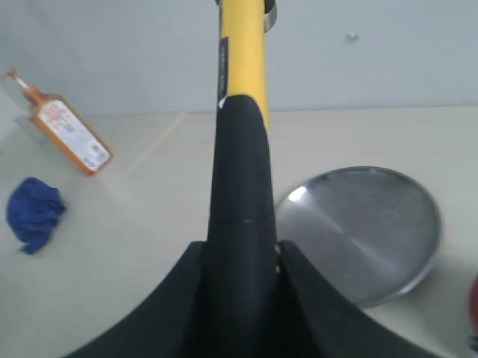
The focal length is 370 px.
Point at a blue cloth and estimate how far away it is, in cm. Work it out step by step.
Position in the image: (35, 206)
Endpoints: (18, 238), (47, 185)
Size in pixels = √((47 - 18)² + (238 - 185)²) = 60 px
Actual size ≈ 13.7 cm
Depth = focal length · actual size / size in pixels = 370 · 13.7 / 60 = 84.5 cm
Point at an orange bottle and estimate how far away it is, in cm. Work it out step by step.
Position in the image: (52, 113)
Endpoints: (42, 132), (69, 105)
Size in pixels = √((69 - 42)² + (132 - 105)²) = 38 px
Actual size ≈ 8.9 cm
Depth = focal length · actual size / size in pixels = 370 · 8.9 / 38 = 86.7 cm
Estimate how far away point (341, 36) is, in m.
0.570
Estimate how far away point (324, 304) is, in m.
0.079
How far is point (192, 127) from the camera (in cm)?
89.4
